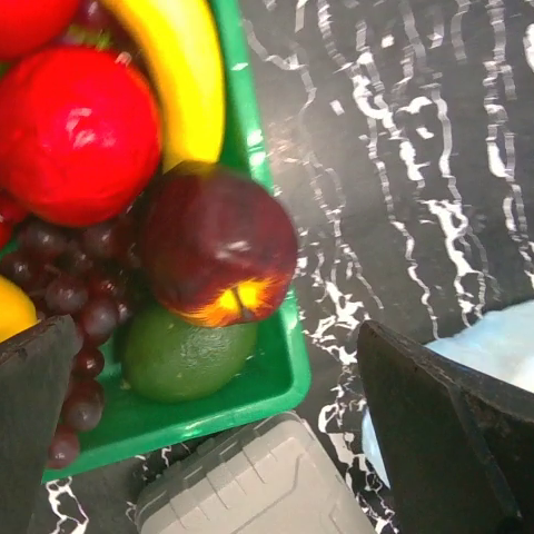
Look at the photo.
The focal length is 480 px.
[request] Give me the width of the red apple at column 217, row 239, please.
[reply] Somewhere near 0.071 m.
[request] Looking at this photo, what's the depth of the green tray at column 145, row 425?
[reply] 0.261 m.
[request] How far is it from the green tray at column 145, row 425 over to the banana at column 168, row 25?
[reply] Somewhere around 0.200 m.
